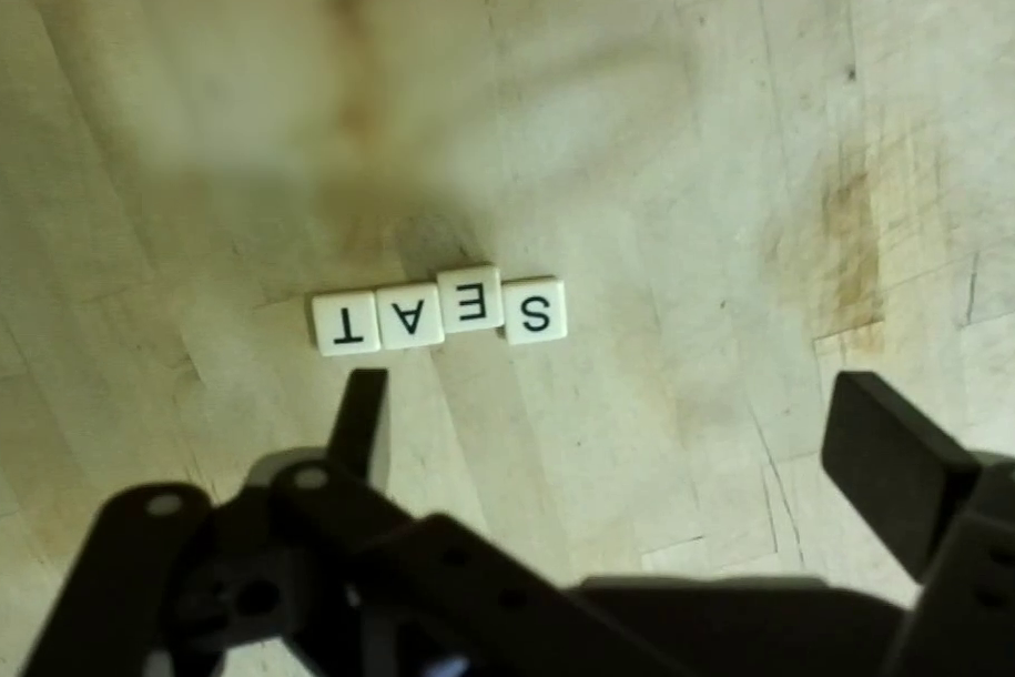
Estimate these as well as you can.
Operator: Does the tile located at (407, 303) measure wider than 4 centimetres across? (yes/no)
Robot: no
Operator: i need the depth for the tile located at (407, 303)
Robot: around 24.3 centimetres
